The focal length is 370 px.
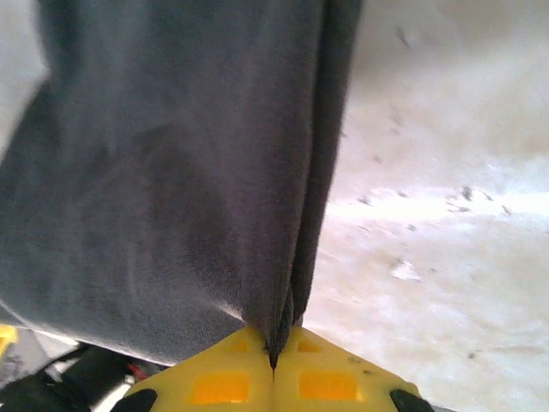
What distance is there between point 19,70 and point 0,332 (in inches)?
8.65

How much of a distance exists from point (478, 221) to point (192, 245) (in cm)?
13.1

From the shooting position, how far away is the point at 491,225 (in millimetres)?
165

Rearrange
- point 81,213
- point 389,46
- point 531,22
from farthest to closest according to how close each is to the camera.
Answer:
point 81,213
point 389,46
point 531,22

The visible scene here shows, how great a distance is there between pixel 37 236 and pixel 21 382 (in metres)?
0.27

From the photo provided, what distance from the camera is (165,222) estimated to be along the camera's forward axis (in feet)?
0.61

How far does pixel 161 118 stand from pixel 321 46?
10.4 cm

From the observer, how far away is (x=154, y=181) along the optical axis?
0.20m

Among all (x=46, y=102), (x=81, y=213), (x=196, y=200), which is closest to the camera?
(x=196, y=200)

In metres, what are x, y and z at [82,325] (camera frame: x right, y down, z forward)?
(-0.097, 0.061, 0.184)

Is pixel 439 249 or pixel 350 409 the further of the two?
pixel 439 249

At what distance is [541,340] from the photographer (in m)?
0.18

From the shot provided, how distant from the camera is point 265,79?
0.494ft

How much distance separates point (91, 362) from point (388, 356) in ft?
1.16

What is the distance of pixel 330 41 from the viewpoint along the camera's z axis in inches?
5.87

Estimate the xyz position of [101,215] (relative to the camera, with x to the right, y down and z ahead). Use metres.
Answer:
(-0.098, 0.006, 0.207)

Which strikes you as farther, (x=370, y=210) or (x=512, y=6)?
(x=370, y=210)

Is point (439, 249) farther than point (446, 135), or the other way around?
point (439, 249)

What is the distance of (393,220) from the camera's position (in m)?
0.19

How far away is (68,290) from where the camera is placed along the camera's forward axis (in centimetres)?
19.3

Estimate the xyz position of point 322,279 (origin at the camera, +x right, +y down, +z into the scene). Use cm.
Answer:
(3.0, 4.6, 23.3)

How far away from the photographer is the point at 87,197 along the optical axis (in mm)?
217

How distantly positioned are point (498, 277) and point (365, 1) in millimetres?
138
